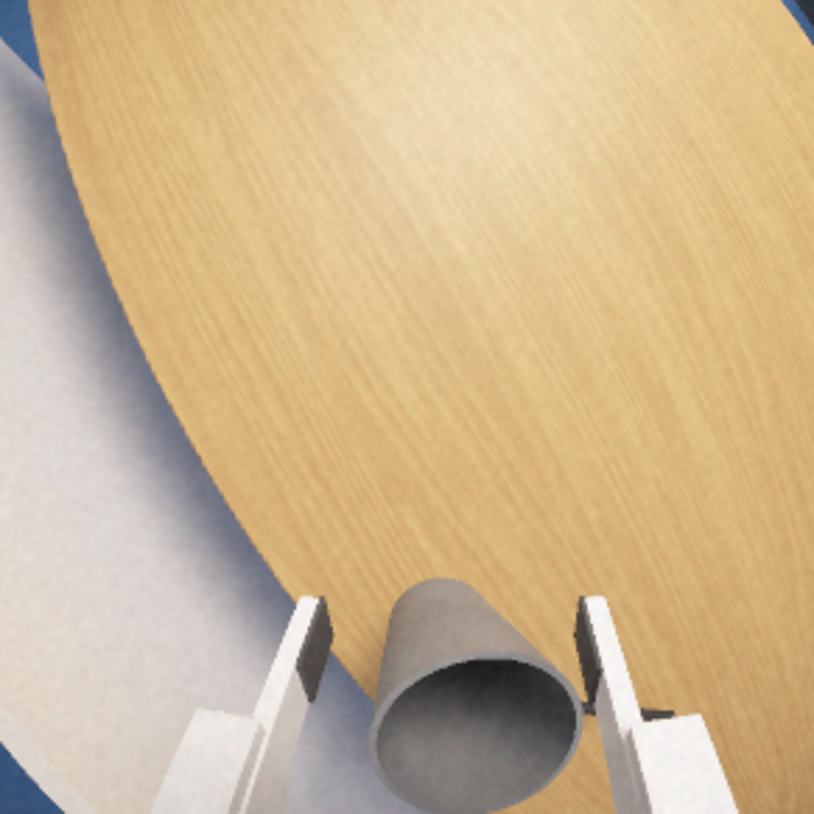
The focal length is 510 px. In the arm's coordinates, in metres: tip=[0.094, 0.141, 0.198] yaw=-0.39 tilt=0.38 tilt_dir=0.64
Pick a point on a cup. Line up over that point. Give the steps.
Cup: at (468, 709)
Where the gripper would land: (413, 513)
Offset right in the picture ≈ 0.020 m
Offset up in the picture ≈ -0.096 m
Picture right, in the arm's axes = (cos(yaw), sin(yaw)) = (cos(-0.39), sin(-0.39)) = (0.925, -0.380)
Picture up, in the arm's axes = (-sin(yaw), cos(yaw)) = (0.380, 0.925)
Move = offset right × picture right + offset up × picture up = 0.020 × (0.925, -0.380) + (-0.096) × (0.380, 0.925) = (-0.018, -0.096) m
Goal = tip + move = (0.094, 0.141) + (-0.018, -0.096) = (0.076, 0.045) m
Length of the move = √((-0.018)² + (-0.096)²) = 0.098 m
Lined up to begin with (within 0.02 m)? 0.098 ≥ 0.02, so no
